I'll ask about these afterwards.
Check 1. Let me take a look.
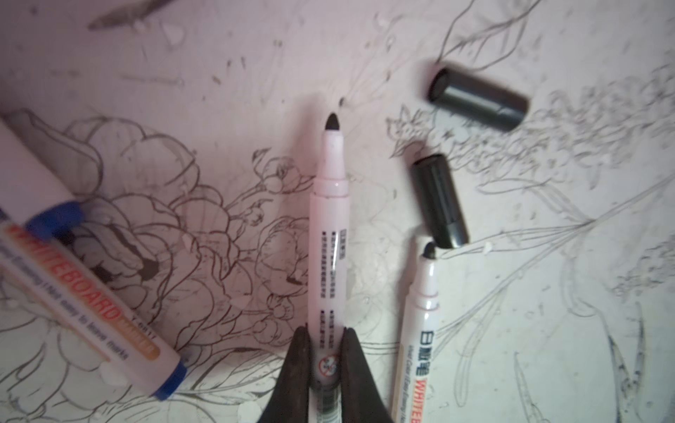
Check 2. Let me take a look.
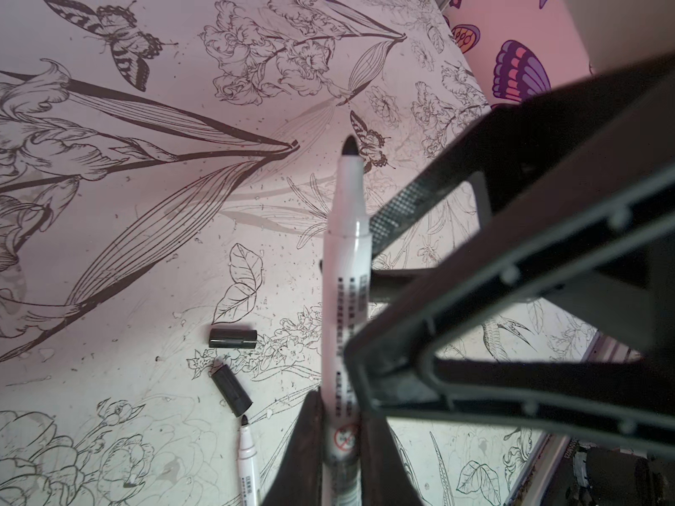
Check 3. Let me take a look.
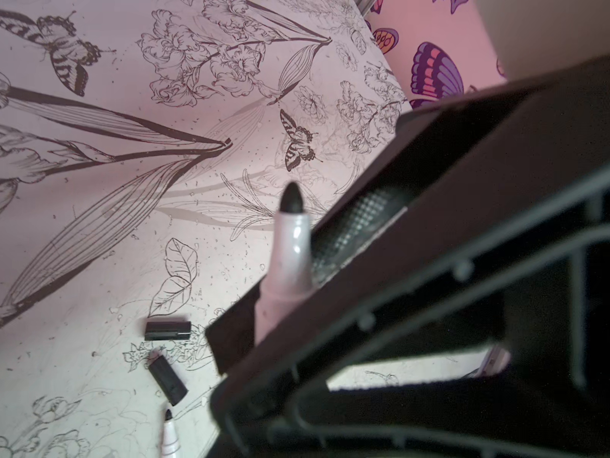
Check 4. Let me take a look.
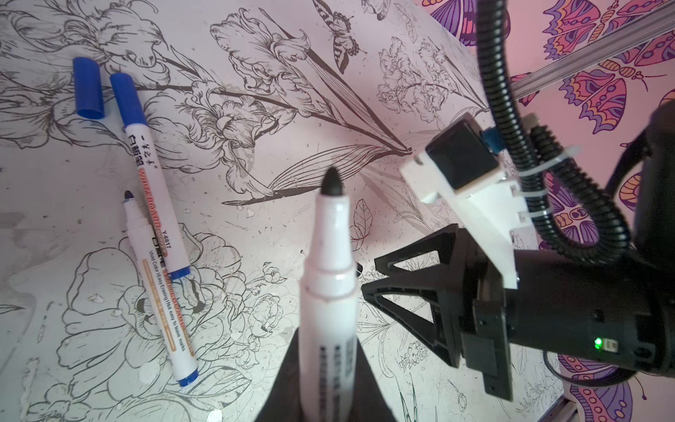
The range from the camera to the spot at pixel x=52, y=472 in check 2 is 0.168 m.
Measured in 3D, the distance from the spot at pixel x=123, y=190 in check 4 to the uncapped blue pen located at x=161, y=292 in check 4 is 0.071 m.
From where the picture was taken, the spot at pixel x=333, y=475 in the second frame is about 0.088 m away.
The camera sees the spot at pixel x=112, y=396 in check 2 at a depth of 0.188 m.
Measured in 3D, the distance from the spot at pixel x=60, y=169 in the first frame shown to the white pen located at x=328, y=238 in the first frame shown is 0.092 m.
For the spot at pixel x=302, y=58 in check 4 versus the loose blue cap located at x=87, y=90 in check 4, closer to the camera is the loose blue cap located at x=87, y=90 in check 4.
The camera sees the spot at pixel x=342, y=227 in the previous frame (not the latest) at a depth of 0.063 m.
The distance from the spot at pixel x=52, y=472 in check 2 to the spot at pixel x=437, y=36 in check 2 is 0.722 m.
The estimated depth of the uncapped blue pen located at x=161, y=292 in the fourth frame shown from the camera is 0.155 m.
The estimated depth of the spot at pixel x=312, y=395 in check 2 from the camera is 0.090 m.
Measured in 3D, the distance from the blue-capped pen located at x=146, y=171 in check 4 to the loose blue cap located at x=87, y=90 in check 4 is 0.057 m.
